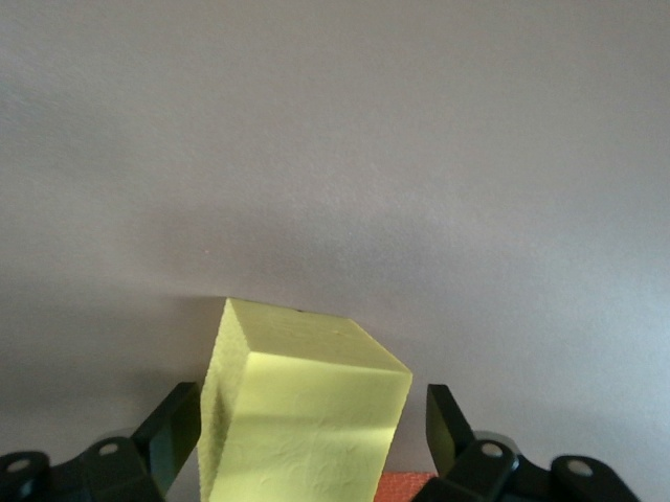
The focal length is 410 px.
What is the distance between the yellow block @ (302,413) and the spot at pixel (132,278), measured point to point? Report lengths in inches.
3.4 inches

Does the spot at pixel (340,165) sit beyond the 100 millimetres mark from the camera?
yep

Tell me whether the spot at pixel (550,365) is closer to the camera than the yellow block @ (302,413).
nope

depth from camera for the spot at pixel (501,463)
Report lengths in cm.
10.0 centimetres

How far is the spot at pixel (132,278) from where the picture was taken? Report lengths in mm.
161 millimetres

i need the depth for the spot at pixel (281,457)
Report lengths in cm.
13.1 centimetres

